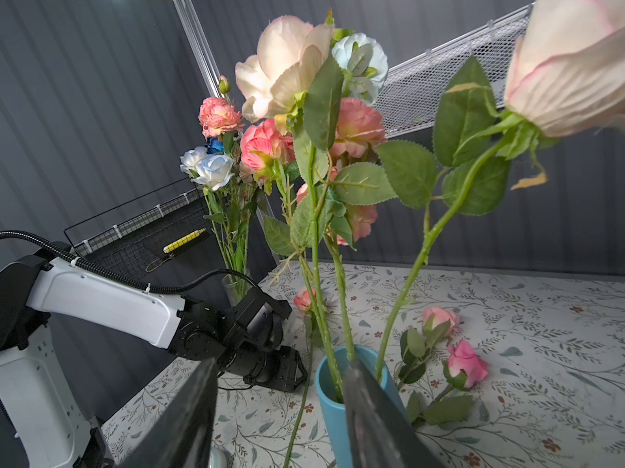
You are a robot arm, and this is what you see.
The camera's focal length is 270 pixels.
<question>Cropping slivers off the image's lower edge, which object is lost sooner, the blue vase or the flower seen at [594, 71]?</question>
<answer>The blue vase.</answer>
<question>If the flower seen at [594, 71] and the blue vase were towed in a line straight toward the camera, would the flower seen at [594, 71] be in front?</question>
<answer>Yes.</answer>
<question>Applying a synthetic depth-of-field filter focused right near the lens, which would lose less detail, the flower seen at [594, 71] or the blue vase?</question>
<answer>The flower.</answer>
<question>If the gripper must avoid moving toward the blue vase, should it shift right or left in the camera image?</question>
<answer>Left.</answer>
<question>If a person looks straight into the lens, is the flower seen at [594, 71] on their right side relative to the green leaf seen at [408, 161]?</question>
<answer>No.</answer>
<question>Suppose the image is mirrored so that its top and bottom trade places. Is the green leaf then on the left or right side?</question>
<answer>Right.</answer>
